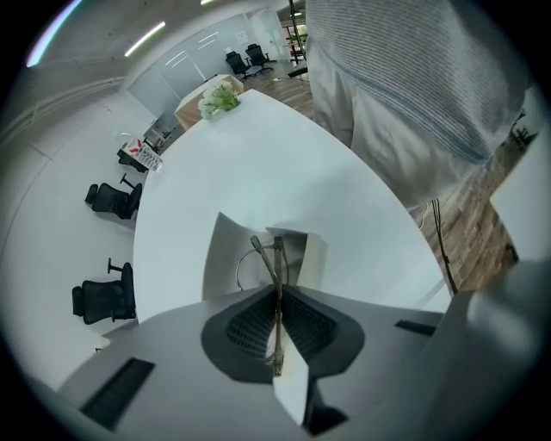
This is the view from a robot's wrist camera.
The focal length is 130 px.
What's the distance to pixel [179, 292] from the camera position?
The depth is 17.6 cm.

How far is pixel [321, 126] to pixel [327, 139]?
Somewhere around 13.0 cm.

What distance separates pixel [291, 245] from pixel [334, 121]?
They're about 28.9 cm apart.

Estimate depth: pixel [334, 121].
It's about 23.5 cm away.

Which is farther from the spot the photo was taken from, pixel [321, 126] or pixel [389, 250]?
It would be pixel [321, 126].

